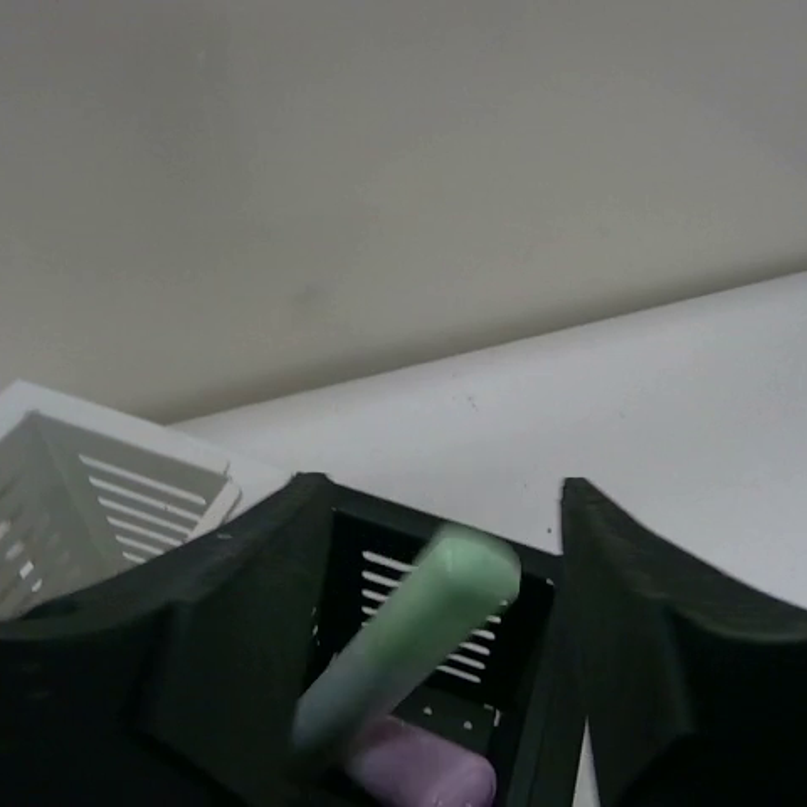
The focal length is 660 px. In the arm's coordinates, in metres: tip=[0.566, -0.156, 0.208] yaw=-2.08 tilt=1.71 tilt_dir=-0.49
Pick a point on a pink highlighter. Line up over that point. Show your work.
Pink highlighter: at (402, 764)
Going straight down, the gripper lands at: (395, 779)
Gap right in the picture ≈ -0.003 m
Gap up in the picture ≈ -0.032 m (measured in the arm's xy plane; from this camera angle, the point appears above the landing spot)
Picture right, in the arm's axes = (cos(yaw), sin(yaw)) = (cos(-2.08), sin(-2.08)) = (-0.487, -0.873)
Picture up, in the arm's axes = (-sin(yaw), cos(yaw)) = (0.873, -0.487)
Move = gap right * picture right + gap up * picture up = -0.003 * (-0.487, -0.873) + (-0.032) * (0.873, -0.487) = (-0.026, 0.018) m
Goal = tip + move = (0.566, -0.156) + (-0.026, 0.018) = (0.540, -0.138) m
Length of the move = sqrt((-0.026)^2 + 0.018^2) = 0.032 m
Lined up before the move (within 0.02 m)? 0.032 >= 0.02, so no
